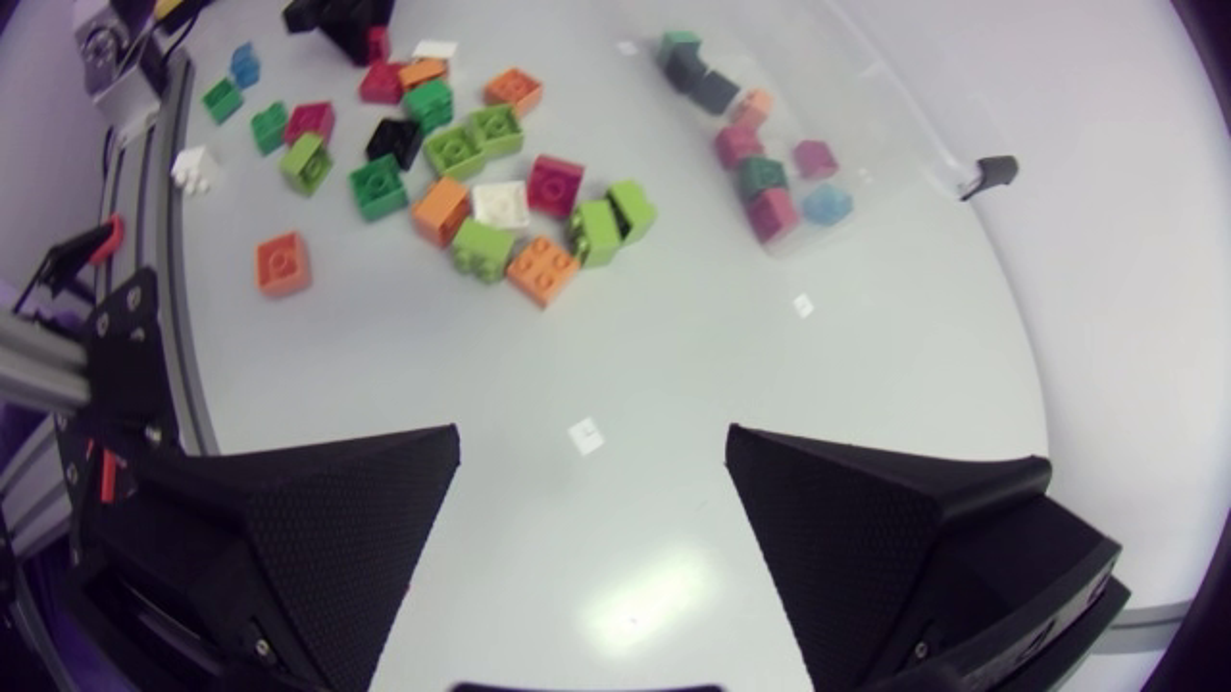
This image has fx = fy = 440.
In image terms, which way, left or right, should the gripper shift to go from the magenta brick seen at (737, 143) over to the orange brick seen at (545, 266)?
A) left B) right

A

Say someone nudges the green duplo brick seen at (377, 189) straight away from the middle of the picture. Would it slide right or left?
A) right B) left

B

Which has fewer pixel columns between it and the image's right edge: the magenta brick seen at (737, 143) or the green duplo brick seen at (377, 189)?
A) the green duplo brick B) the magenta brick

B

